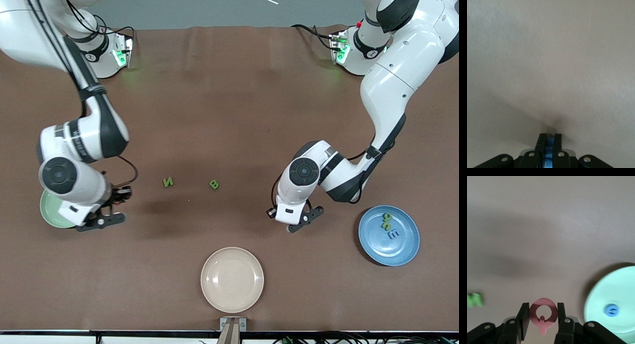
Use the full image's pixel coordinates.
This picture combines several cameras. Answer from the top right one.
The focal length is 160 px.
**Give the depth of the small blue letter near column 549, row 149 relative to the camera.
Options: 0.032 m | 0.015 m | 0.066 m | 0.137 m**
0.137 m

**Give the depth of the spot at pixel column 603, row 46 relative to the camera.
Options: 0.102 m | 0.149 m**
0.149 m

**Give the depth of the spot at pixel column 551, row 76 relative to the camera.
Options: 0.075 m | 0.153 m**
0.153 m

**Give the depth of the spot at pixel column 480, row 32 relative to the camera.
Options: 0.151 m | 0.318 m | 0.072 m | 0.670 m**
0.151 m

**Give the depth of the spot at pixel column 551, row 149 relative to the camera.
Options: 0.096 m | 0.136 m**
0.136 m

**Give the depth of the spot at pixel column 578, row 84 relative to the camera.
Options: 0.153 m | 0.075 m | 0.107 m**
0.153 m

